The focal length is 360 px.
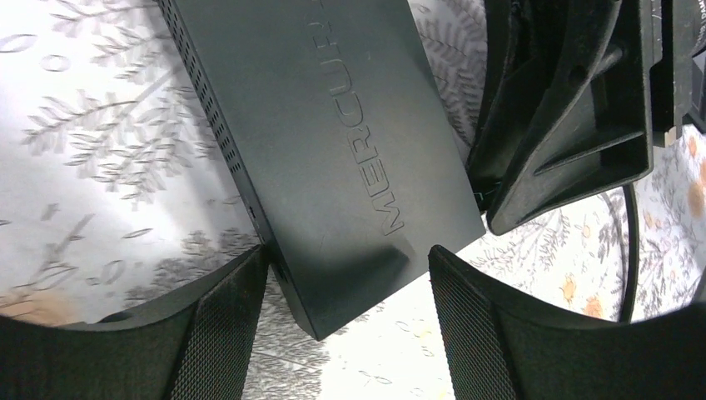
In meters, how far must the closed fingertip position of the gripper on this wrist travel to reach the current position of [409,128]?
0.060

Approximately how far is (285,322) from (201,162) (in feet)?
0.251

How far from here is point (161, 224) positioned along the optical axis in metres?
0.135

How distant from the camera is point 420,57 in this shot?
0.543 ft

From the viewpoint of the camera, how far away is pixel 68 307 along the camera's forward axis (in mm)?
120

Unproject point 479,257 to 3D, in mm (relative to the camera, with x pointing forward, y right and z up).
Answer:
(216, 76, -32)

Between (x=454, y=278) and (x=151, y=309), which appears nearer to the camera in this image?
(x=151, y=309)

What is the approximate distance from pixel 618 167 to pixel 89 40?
231 mm

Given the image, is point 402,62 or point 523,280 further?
point 523,280

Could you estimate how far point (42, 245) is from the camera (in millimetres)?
118

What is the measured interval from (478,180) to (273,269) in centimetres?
12.2

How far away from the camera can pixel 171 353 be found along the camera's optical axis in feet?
0.232

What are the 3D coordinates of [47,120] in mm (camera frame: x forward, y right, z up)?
(120, -104, 28)

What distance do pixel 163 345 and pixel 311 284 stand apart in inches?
2.80

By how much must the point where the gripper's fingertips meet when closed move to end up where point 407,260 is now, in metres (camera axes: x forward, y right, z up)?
(0.008, 0.025, -0.006)

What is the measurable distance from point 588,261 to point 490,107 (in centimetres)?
16.3

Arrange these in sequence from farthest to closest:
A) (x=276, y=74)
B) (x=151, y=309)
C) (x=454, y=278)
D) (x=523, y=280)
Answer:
(x=523, y=280), (x=276, y=74), (x=454, y=278), (x=151, y=309)

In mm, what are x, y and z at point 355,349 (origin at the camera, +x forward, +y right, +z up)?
(172, 0, -70)

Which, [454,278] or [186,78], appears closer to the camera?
[454,278]

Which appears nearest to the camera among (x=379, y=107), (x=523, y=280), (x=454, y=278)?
(x=454, y=278)

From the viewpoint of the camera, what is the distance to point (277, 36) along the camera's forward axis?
0.440 ft

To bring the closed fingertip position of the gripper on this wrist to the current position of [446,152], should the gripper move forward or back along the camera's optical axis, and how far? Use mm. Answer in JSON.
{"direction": "forward", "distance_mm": 21}

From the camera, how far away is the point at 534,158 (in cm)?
16.0

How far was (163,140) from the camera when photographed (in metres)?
0.137

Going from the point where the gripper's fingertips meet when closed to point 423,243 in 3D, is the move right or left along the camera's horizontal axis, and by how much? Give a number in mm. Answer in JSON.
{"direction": "right", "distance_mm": 33}

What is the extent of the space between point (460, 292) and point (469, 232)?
2.98 inches

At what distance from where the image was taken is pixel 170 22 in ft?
0.430
